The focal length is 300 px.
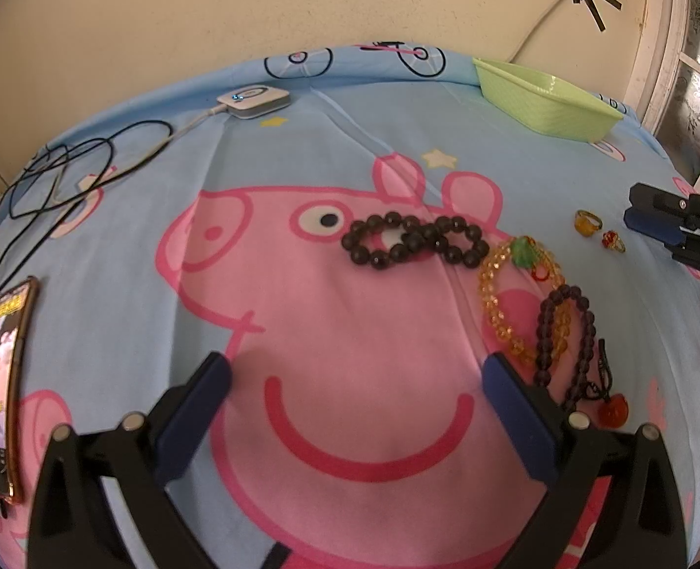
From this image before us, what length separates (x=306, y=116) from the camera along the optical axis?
249 mm

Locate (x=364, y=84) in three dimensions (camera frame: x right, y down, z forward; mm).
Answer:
(17, -237, 305)

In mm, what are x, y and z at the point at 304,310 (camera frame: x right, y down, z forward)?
(-19, 11, 128)

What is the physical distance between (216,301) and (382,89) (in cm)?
29.9

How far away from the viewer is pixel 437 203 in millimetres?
170

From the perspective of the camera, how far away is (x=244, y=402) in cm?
10.4

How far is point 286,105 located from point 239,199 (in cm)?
16.6

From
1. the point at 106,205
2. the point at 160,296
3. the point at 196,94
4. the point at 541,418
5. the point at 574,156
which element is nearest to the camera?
the point at 541,418

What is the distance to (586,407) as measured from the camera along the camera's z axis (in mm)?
94

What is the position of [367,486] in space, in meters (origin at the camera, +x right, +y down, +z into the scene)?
(0.006, 0.068, 0.086)

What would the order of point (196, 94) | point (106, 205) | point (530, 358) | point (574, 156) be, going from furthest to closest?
point (196, 94) > point (574, 156) > point (106, 205) > point (530, 358)

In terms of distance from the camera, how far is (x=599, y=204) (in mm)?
180

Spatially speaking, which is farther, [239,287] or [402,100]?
[402,100]

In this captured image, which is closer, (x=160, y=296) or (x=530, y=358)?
(x=530, y=358)

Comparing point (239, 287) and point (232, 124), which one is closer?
point (239, 287)

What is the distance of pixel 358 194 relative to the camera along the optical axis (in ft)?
0.571

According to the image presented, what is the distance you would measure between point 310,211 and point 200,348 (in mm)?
93

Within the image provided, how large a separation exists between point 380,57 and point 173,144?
0.840 ft

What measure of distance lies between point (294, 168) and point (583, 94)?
0.415 meters

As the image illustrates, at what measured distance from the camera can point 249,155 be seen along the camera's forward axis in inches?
8.21

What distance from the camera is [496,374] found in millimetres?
95

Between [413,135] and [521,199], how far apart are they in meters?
0.102

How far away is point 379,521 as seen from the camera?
78 millimetres
